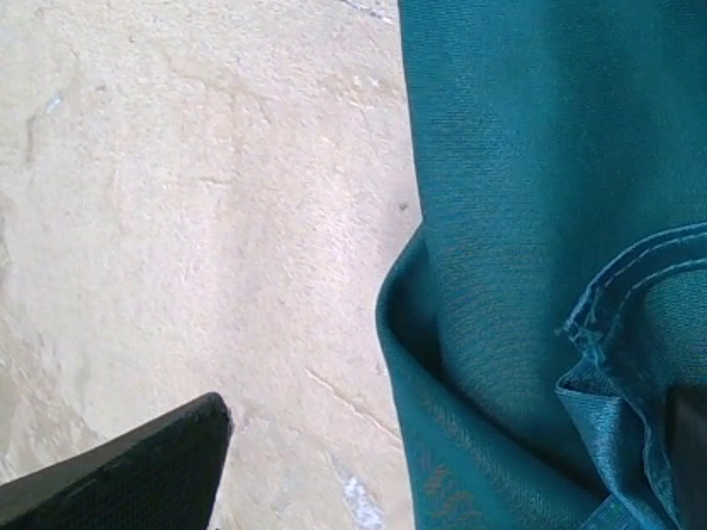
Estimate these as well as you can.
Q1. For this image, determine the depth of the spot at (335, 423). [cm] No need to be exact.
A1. 22 centimetres, roughly.

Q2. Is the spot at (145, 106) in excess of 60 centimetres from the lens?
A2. no

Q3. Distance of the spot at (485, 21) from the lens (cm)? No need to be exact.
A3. About 15 centimetres from the camera.

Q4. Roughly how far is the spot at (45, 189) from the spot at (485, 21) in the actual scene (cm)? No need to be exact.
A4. It's about 18 centimetres.

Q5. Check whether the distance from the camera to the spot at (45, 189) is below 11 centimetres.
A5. no

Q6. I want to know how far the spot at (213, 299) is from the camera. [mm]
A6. Depth: 237 millimetres.

